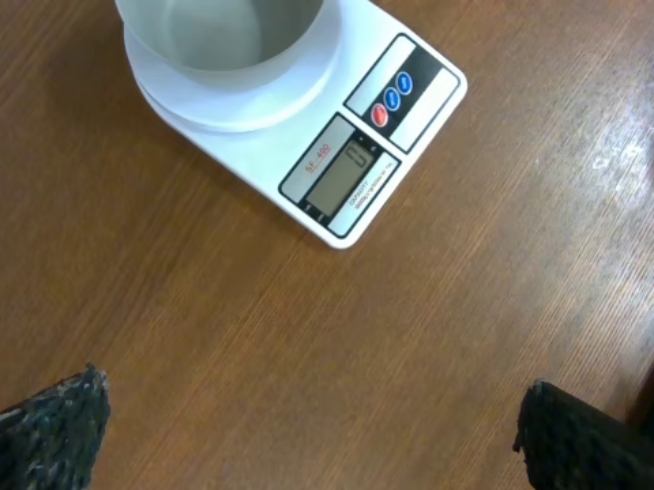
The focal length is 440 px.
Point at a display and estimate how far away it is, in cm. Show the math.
Pixel: (354, 161)
Edge pixels: (317, 209), (363, 148)
Size in the image = √((363 - 317)² + (209 - 148)²) = 76 px
Real size ≈ 5.2 cm
Distance from the camera = focal length · real size / size in the image = 440 · 5.2 / 76 = 30.1 cm
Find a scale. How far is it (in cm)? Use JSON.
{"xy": [322, 135], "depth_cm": 29.6}
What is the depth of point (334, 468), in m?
0.29
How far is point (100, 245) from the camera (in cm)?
30.8
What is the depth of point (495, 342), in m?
0.30
